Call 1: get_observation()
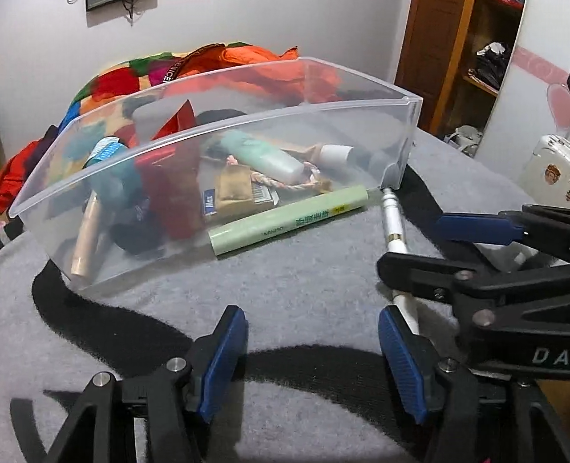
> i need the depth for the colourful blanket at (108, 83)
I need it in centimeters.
Roughly 58.1 centimeters.
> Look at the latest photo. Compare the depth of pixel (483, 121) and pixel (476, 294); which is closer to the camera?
pixel (476, 294)
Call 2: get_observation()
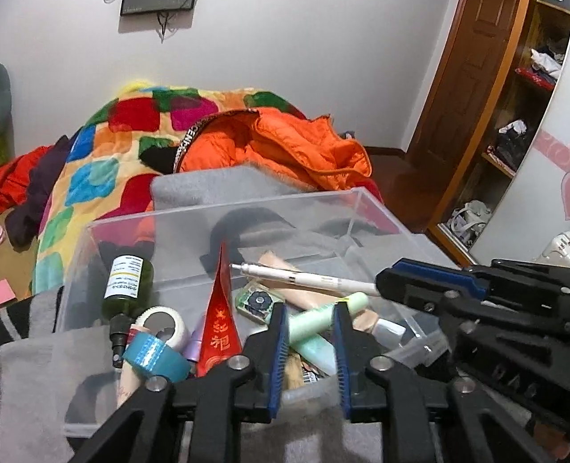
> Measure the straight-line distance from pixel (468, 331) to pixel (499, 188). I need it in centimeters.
Roughly 159.4 centimeters.
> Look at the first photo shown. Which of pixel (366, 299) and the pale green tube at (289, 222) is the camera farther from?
The pale green tube at (289, 222) is deeper.
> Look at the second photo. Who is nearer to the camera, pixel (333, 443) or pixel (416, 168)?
Closer: pixel (333, 443)
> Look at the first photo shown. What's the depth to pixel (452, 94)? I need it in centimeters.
108.5 centimeters from the camera.
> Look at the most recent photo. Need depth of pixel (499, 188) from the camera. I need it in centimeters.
Somewhere near 117.4 centimeters.
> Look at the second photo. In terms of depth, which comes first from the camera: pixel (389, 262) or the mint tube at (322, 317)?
The mint tube at (322, 317) sits closer.
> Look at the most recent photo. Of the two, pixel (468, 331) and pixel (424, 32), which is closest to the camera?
Pixel (468, 331) is closest.
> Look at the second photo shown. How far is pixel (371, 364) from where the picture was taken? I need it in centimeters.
The camera is 7.2 centimeters from pixel (371, 364).
